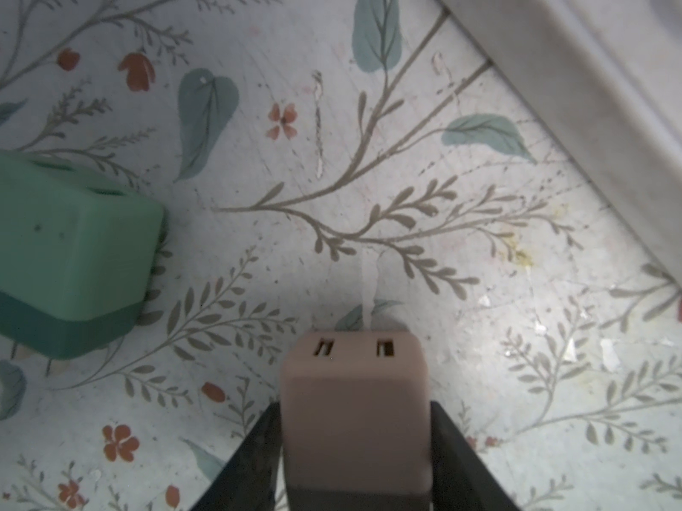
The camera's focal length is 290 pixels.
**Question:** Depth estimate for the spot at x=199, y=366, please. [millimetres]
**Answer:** 108 millimetres

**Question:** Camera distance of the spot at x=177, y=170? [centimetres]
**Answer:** 9.8 centimetres

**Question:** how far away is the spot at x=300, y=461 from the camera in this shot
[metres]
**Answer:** 0.076 metres

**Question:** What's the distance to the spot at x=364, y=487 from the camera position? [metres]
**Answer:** 0.075 metres

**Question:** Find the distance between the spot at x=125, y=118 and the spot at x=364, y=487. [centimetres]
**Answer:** 12.8 centimetres

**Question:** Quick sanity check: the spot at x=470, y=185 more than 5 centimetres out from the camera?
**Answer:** yes

